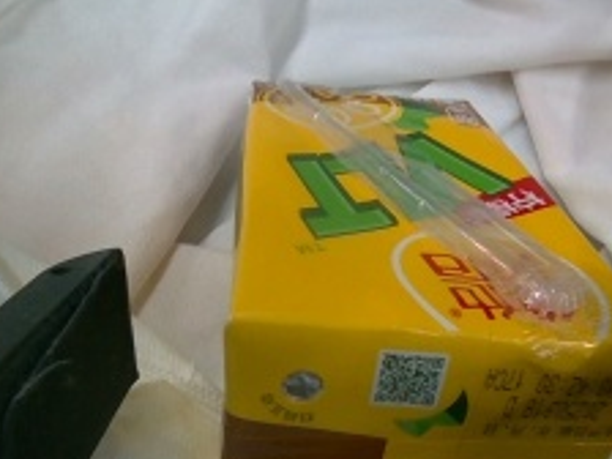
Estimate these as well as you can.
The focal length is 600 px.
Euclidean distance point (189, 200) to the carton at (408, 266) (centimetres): 10.6
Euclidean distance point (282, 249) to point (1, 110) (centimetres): 12.7
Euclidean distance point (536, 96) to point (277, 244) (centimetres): 16.5
